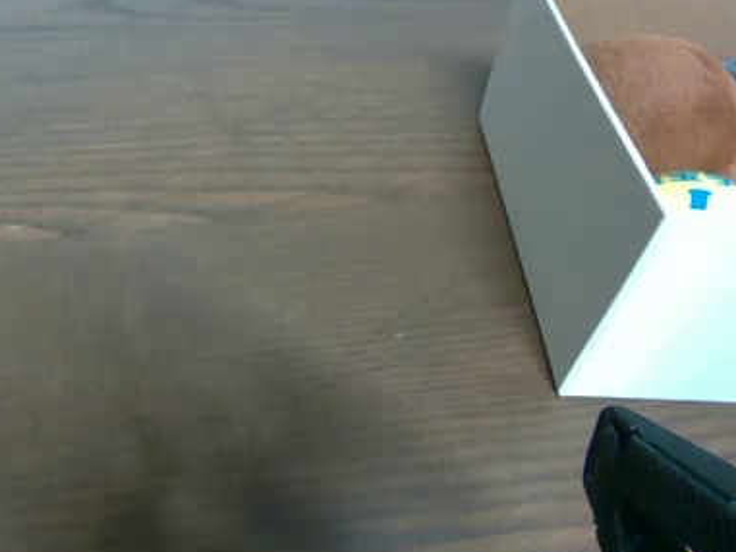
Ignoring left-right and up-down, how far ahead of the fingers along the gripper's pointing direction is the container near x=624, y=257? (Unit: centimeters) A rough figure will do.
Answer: 10 cm forward.
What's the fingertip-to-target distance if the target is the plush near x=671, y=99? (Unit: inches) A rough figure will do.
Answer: It measures 9 in.
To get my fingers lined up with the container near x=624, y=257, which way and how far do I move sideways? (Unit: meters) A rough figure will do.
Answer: I'd say 0.11 m to the right.
